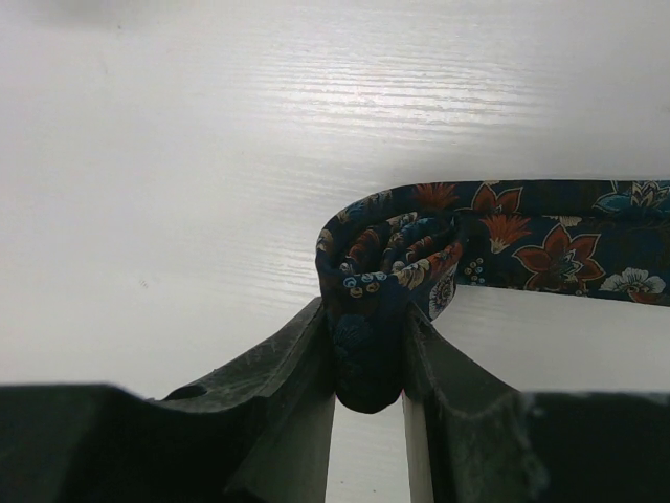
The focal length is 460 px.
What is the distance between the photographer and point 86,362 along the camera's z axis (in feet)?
0.886

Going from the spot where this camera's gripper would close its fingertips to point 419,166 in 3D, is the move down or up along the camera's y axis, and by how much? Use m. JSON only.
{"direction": "up", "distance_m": 0.057}

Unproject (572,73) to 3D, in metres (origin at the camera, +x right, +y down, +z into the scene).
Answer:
(0.098, -0.074, 0.179)

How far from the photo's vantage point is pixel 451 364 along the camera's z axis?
0.288 feet

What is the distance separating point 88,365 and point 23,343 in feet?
0.137

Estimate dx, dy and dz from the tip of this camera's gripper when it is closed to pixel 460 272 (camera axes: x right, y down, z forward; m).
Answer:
(0.045, -0.009, 0.048)

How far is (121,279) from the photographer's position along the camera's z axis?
252 mm

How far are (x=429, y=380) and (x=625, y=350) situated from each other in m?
0.166

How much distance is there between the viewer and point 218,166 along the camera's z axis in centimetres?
22.5

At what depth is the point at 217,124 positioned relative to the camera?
0.221 m

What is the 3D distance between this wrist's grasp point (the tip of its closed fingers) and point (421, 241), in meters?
0.039

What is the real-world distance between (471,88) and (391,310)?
0.113 meters

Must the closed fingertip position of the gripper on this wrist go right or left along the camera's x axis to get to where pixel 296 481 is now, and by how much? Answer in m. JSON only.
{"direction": "left", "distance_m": 0.018}

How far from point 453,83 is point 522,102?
0.030m

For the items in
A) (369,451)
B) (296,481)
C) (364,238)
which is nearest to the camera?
(296,481)

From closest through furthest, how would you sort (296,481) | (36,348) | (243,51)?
(296,481)
(243,51)
(36,348)

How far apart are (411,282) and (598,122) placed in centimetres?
11.5

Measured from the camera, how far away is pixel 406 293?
5.35 inches

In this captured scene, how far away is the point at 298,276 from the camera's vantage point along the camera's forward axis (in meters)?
0.227

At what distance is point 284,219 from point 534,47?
13.4 cm

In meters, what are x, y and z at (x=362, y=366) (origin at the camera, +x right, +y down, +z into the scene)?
(0.008, 0.034, 0.133)

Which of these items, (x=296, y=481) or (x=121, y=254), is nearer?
(x=296, y=481)

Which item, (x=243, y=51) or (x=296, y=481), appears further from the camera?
(x=243, y=51)

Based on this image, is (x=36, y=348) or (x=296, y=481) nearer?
(x=296, y=481)

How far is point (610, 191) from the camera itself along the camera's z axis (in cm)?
17.7

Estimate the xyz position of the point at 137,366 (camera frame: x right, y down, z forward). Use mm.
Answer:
(-108, 64, 262)

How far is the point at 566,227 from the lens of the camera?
0.180m
